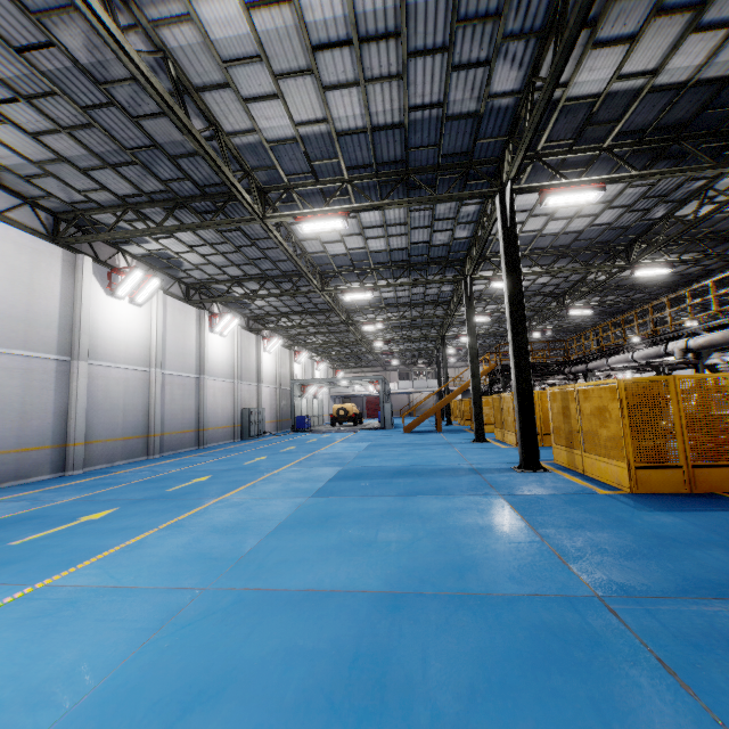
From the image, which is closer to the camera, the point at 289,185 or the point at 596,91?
the point at 596,91

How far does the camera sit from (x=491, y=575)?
3988mm

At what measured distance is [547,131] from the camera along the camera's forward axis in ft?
32.5

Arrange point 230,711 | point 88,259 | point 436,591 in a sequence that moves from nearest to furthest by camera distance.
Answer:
1. point 230,711
2. point 436,591
3. point 88,259

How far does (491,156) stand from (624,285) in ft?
61.6

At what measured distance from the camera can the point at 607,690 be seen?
2.36 m

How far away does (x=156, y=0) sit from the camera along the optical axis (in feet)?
21.1

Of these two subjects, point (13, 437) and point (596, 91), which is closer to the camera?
point (596, 91)

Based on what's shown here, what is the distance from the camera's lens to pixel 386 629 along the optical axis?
311 cm

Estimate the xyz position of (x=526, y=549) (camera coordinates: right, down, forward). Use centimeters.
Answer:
(207, 236, 464)

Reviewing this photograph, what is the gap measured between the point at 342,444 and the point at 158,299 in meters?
11.5

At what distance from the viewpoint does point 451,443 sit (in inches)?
682

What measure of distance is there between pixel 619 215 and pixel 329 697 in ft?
60.1

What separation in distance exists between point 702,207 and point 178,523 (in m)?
20.7

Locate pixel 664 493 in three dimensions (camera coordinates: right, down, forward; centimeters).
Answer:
(574, 247, 697)

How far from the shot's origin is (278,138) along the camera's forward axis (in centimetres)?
983

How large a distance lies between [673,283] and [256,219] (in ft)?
88.5

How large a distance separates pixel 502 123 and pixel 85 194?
13.0 meters

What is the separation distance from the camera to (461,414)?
31.6m

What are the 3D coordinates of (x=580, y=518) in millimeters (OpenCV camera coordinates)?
(3398, 2430, 5738)

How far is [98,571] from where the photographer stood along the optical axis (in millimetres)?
4559

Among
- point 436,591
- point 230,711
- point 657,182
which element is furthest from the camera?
point 657,182

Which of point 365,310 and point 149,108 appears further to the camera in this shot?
point 365,310
